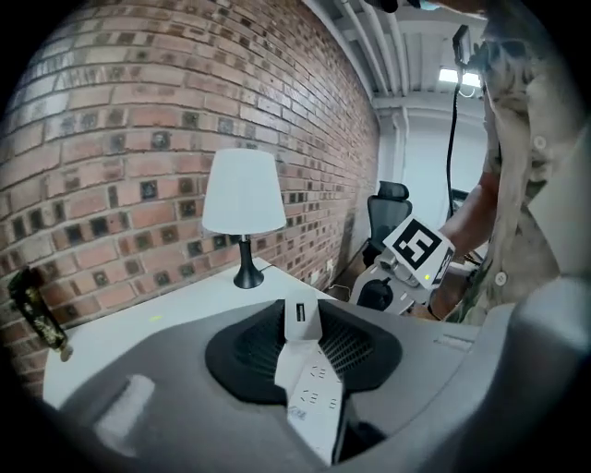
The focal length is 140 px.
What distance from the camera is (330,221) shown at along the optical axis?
1.021m

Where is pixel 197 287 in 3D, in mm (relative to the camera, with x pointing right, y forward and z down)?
(-297, 356, 163)

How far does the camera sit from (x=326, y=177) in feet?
2.749

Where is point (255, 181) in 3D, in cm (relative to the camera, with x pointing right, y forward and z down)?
(-8.3, 27.2, -10.8)

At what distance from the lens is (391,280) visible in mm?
178

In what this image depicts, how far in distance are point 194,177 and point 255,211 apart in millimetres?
218

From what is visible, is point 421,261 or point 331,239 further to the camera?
point 331,239

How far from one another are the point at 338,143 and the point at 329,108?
0.813 ft

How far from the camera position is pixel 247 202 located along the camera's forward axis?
0.267m

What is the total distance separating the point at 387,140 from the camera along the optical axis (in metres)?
1.920

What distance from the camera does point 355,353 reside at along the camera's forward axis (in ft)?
0.176

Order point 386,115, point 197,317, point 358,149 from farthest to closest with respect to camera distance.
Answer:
point 386,115, point 358,149, point 197,317

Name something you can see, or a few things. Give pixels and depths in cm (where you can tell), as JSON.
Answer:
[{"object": "red-brick wall", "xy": [139, 138]}, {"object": "black high-backed office chair", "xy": [390, 205], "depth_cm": 107.7}, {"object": "white rectangular table", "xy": [156, 309]}]

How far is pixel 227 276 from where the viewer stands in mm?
425

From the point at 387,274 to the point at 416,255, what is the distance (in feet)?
0.209

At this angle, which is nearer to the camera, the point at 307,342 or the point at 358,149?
the point at 307,342

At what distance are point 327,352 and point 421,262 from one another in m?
0.145

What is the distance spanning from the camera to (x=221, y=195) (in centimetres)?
25.6
